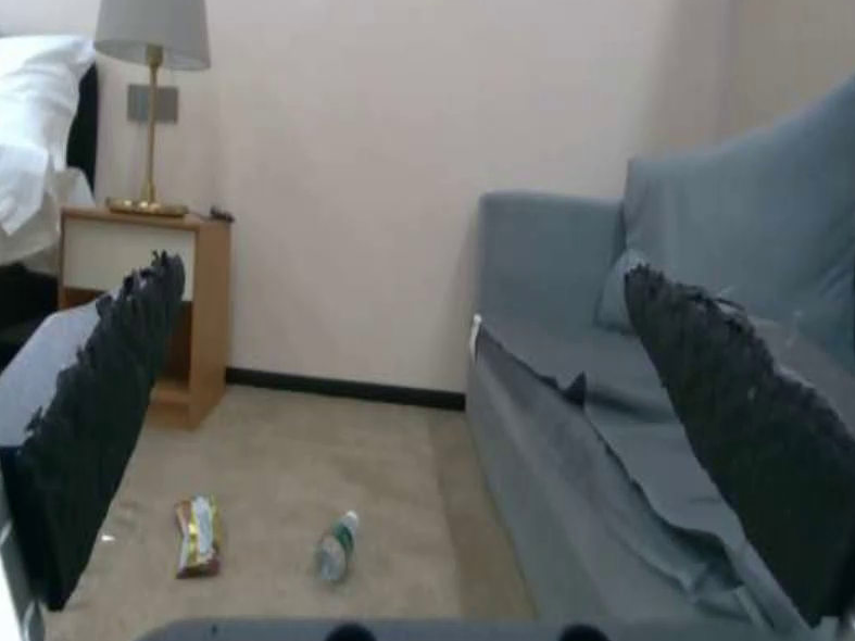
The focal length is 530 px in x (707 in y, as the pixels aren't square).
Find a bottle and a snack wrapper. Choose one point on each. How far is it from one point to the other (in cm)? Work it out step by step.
Bottle: at (332, 558), depth ≈ 95.8 cm
Snack wrapper: at (199, 512), depth ≈ 106.8 cm
Offset across the image ≈ 27.8 cm
Depth offset = 106.8 − 95.8 = 11.0 cm
Total distance = √(offset across the image² + depth offset²) = √(27.8² + 11.0²) = 29.9 cm
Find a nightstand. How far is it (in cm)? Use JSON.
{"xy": [104, 243], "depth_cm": 144.7}
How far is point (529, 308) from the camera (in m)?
1.63
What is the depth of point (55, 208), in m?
1.37
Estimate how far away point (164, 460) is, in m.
1.31
